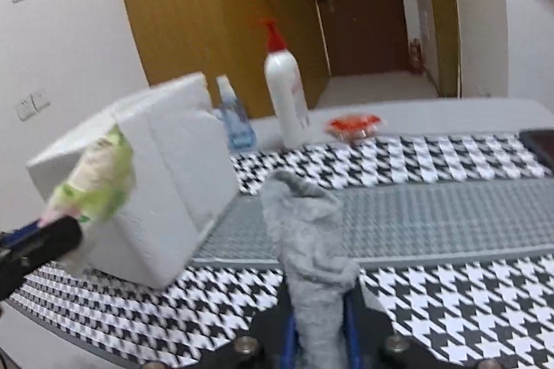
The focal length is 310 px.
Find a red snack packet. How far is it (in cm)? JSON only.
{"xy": [353, 126], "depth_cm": 44.4}
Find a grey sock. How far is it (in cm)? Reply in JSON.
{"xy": [314, 256], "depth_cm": 9.9}
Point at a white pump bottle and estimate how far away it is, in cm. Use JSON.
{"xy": [287, 101], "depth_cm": 41.9}
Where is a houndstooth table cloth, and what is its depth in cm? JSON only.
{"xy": [520, 282], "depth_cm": 20.5}
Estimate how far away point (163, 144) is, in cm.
25.1
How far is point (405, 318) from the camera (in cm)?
20.8
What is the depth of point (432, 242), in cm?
26.3
